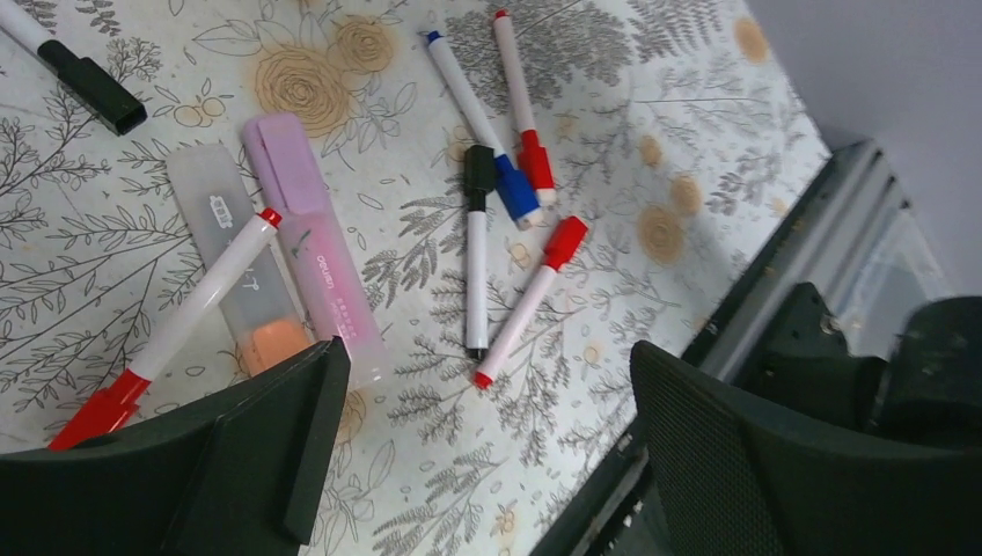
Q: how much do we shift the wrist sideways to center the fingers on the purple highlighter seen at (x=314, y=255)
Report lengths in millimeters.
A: Approximately 70 millimeters left.
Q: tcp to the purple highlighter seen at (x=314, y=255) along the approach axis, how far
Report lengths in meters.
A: Roughly 0.055 meters.
